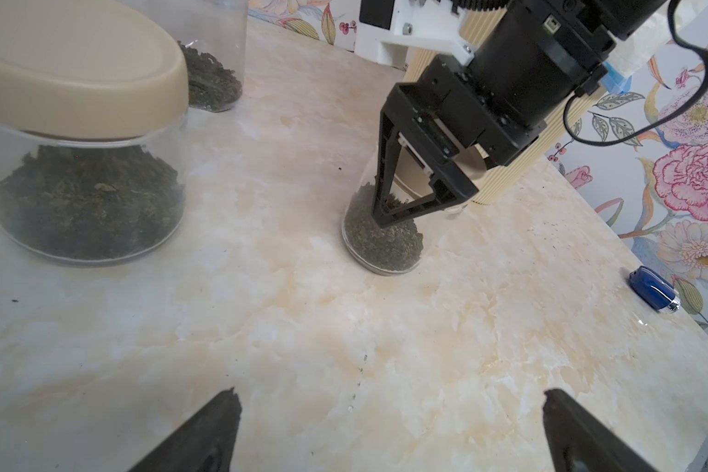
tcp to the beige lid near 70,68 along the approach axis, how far Something like 67 millimetres.
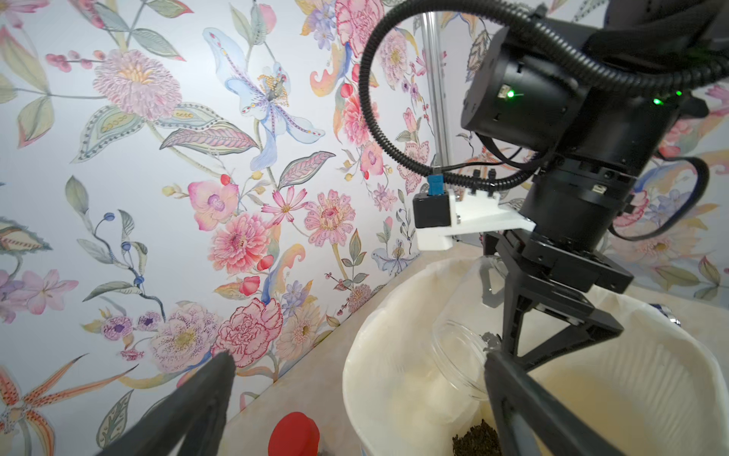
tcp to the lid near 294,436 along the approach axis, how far Something like 135 millimetres.
